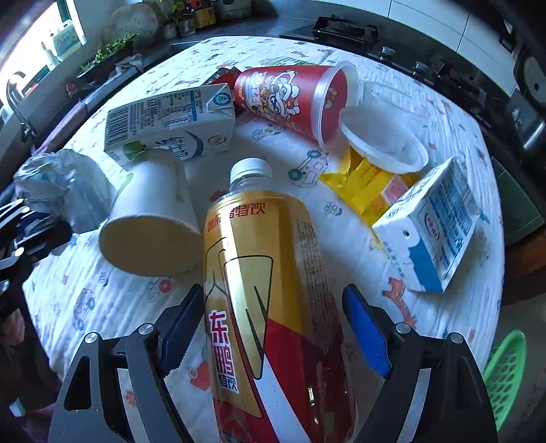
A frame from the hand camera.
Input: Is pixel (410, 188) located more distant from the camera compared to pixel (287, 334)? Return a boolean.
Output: True
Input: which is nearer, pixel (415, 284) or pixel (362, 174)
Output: pixel (415, 284)
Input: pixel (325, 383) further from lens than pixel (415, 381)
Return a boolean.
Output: True
